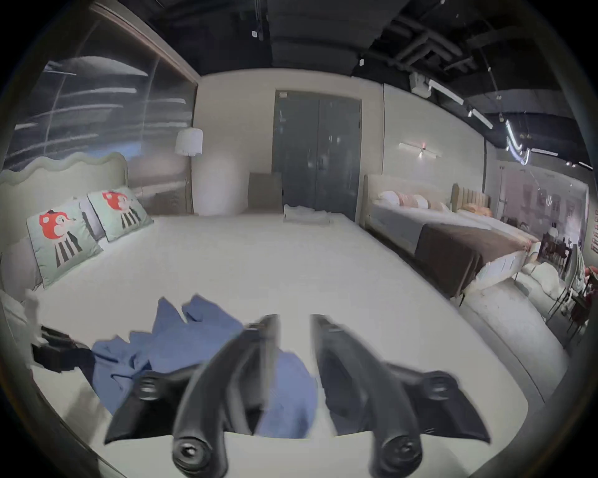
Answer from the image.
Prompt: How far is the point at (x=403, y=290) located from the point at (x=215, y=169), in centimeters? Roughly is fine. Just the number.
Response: 290

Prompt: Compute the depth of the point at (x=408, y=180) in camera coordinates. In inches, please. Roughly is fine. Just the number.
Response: 106

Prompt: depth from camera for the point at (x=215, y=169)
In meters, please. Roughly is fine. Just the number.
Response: 2.47

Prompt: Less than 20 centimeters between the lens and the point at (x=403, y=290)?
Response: no

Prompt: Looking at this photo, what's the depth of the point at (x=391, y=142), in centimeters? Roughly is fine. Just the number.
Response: 256

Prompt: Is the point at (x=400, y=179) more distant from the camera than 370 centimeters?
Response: no

